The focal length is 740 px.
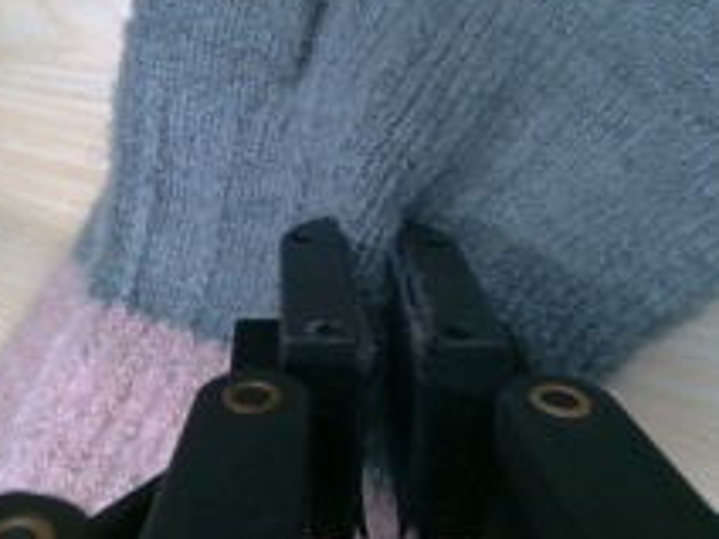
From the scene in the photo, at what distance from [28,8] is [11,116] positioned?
0.032 m

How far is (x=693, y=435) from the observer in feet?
0.525

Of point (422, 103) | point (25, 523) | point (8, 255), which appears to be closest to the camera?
point (25, 523)

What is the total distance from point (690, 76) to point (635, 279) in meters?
0.028

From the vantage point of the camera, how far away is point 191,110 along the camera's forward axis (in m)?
0.111

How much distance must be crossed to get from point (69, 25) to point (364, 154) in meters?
0.138

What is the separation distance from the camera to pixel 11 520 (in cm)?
5.2

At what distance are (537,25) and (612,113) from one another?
0.62 inches

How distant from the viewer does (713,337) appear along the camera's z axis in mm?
162

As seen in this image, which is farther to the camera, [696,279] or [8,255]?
[8,255]

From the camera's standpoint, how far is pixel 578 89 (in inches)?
3.98

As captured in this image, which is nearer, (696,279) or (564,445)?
(564,445)

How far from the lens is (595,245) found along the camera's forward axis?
0.101 meters

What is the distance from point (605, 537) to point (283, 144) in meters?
0.067

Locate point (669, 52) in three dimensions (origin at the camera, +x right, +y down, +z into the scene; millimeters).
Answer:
(41, -29, 101)

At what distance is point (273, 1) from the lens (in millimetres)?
106

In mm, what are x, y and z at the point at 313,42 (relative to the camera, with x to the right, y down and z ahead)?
(-7, -33, 105)

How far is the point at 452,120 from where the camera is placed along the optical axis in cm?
9.9

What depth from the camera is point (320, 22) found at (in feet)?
0.346

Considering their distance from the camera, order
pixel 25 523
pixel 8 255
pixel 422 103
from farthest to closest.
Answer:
pixel 8 255
pixel 422 103
pixel 25 523

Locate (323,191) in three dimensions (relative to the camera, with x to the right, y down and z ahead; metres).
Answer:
(-0.005, -0.010, 0.098)
